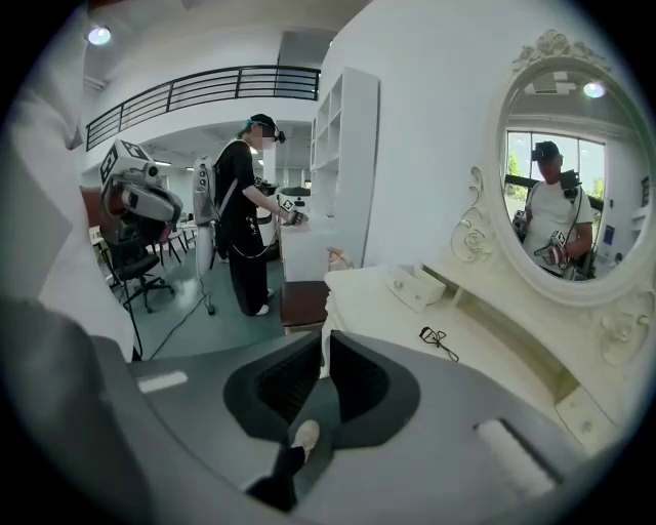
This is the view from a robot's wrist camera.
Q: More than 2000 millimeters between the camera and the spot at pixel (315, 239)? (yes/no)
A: no
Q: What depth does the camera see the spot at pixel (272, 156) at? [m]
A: roughly 2.353 meters
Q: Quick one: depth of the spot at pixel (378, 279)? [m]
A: roughly 0.528 meters
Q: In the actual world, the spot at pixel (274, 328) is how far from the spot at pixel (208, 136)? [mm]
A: roughly 4064 millimeters
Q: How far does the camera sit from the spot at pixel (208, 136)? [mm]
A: roughly 2346 millimeters
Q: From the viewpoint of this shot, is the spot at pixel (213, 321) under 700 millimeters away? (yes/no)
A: no
